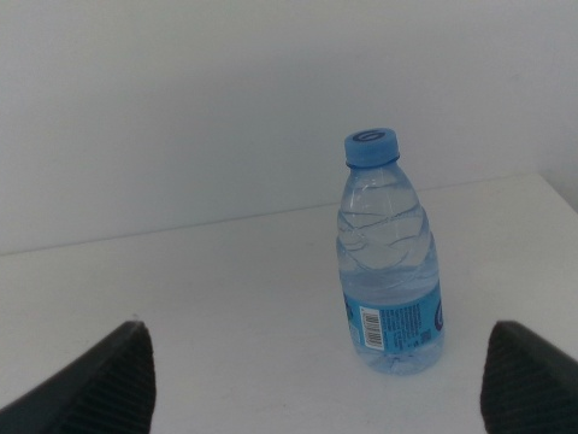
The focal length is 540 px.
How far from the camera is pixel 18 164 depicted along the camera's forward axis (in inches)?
25.91

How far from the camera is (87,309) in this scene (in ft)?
1.703

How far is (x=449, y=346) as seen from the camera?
1.280 feet

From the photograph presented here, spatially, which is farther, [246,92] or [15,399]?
[246,92]

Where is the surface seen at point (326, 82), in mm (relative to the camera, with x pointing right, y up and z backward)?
(41, 145, -587)

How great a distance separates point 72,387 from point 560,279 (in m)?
0.433

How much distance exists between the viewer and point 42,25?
58.1 cm

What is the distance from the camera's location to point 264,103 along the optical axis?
0.602 meters

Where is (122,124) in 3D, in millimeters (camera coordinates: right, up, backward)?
(-191, 106, -626)

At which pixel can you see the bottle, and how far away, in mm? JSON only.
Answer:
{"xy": [389, 256], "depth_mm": 333}

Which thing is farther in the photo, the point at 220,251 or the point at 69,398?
the point at 220,251

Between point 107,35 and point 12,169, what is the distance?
21.1cm

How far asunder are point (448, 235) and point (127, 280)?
0.324m

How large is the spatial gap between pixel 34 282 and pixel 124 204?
142 mm

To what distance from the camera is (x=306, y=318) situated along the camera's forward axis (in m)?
0.451

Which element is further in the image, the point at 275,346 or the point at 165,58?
the point at 165,58

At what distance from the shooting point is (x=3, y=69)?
0.605 meters

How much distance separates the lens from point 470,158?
0.615 metres
